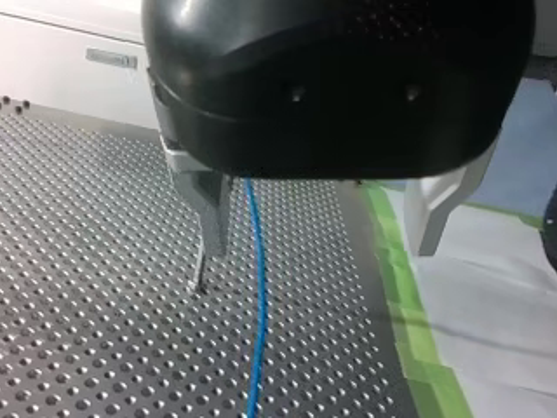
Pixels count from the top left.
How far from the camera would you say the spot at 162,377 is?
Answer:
~15.6 inches
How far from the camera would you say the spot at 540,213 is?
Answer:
~37.4 inches
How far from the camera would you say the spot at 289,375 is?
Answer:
~16.9 inches
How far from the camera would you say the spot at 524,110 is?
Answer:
~46.9 inches
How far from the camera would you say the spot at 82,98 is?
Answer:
~50.3 inches
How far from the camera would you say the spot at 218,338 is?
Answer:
~17.7 inches
